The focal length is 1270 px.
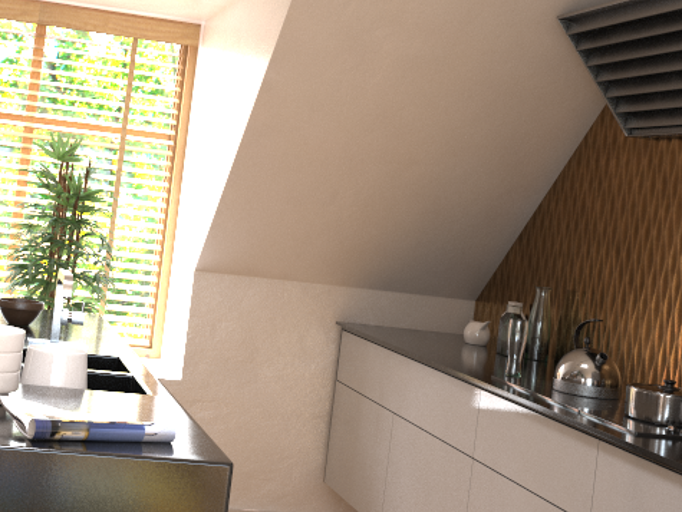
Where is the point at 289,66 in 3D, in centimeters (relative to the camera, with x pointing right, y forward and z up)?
(-18, 439, 66)

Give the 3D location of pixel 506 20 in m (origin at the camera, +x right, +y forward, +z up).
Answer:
(0.55, 4.30, 0.79)

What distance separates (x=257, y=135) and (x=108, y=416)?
89.4 inches

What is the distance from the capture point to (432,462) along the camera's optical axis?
14.2 ft

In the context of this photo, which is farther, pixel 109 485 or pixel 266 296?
pixel 266 296

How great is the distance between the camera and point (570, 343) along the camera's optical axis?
4.78m

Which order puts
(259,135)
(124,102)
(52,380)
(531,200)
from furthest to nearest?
(124,102), (531,200), (259,135), (52,380)

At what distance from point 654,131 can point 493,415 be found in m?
1.11

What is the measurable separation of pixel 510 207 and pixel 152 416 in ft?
9.06

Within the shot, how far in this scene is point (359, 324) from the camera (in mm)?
5457

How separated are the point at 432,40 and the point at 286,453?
2.01 metres

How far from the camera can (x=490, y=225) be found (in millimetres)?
5230

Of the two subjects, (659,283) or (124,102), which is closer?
(659,283)

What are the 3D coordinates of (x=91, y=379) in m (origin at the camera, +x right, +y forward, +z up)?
(-0.63, 3.17, -0.31)

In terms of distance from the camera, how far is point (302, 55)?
4.35m

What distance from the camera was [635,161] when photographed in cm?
445

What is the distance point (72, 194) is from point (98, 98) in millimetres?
730

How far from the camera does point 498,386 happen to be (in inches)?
153

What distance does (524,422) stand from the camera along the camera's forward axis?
369cm

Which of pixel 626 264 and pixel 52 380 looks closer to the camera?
pixel 52 380

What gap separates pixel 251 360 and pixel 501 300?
1.07 meters

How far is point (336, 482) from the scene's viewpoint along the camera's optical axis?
17.4ft

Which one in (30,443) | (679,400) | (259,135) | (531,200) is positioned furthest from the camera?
(531,200)
